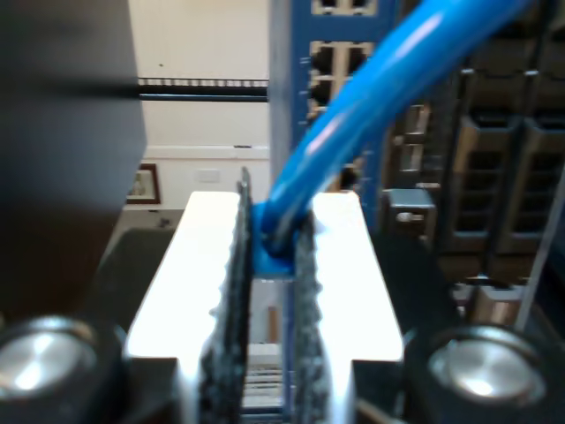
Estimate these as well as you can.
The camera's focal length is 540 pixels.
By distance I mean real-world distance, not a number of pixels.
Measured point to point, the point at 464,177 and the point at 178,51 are 2.269m apart.
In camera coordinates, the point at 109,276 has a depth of 0.083m.
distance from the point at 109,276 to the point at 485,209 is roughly 0.218m
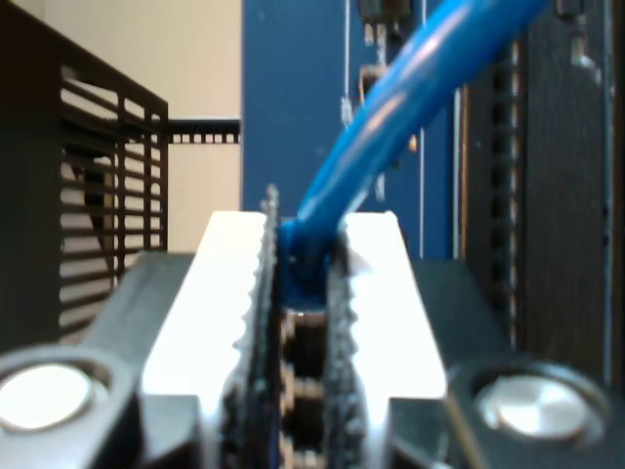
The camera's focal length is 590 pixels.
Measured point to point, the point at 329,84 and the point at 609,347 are 0.076m apart.
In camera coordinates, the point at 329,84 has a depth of 0.127m.
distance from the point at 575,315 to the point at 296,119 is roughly 0.068m
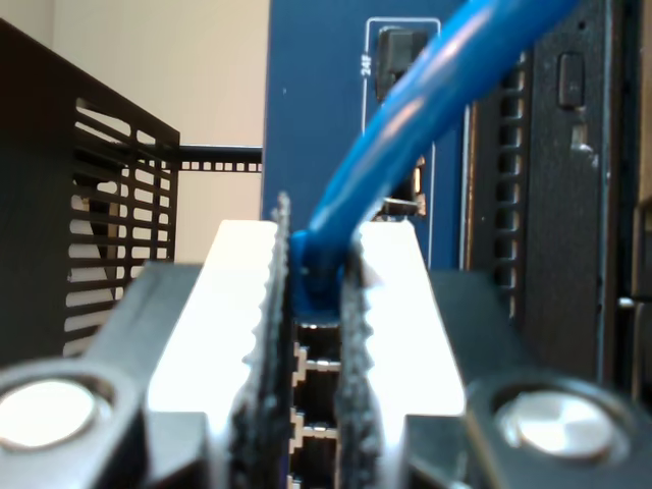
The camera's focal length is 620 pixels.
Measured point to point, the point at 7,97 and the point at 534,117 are 0.270m apart.
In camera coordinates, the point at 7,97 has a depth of 0.304m.
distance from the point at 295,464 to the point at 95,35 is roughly 1.801m
